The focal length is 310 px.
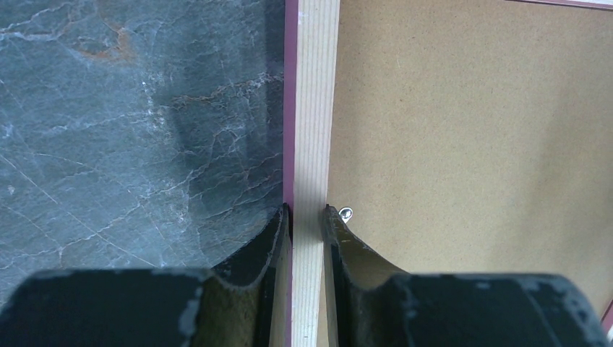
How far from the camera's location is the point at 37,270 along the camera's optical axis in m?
0.133

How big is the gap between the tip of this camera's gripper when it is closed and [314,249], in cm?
2.0

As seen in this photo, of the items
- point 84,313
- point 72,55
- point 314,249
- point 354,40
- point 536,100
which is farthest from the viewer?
point 536,100

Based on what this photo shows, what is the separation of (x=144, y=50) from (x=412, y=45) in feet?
0.362

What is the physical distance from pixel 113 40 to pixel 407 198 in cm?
15.4

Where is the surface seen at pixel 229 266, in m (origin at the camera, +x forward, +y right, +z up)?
(0.080, -0.021, -0.023)

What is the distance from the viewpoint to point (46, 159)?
117 millimetres

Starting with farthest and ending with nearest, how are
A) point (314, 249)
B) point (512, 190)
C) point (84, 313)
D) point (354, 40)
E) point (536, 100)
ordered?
1. point (512, 190)
2. point (536, 100)
3. point (314, 249)
4. point (354, 40)
5. point (84, 313)

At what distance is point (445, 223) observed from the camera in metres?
0.195

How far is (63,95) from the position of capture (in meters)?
0.111

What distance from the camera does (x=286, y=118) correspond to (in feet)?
0.445

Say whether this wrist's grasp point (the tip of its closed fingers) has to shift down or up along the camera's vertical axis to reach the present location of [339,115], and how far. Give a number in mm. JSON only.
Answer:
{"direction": "up", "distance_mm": 46}

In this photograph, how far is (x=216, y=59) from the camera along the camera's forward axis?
12.2 cm

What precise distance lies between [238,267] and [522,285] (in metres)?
0.062

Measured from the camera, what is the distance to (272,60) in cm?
12.8

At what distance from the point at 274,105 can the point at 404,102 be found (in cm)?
6.3

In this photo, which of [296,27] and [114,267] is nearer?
[296,27]

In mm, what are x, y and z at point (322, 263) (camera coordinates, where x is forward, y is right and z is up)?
(165, 5, -47)

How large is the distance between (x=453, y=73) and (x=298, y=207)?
100 millimetres

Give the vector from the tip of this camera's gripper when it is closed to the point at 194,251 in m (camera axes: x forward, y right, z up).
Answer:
(0.003, -0.055, -0.019)

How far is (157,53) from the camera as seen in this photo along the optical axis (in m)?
0.115

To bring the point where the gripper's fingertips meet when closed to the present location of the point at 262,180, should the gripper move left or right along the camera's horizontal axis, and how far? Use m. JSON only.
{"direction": "left", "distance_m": 0.021}

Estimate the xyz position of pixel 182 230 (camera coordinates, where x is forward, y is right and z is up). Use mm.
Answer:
(146, -60, -26)

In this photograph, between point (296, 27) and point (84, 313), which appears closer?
point (84, 313)

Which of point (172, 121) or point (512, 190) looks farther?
point (512, 190)

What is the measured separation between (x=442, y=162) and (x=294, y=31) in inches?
4.24

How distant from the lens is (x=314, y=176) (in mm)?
139
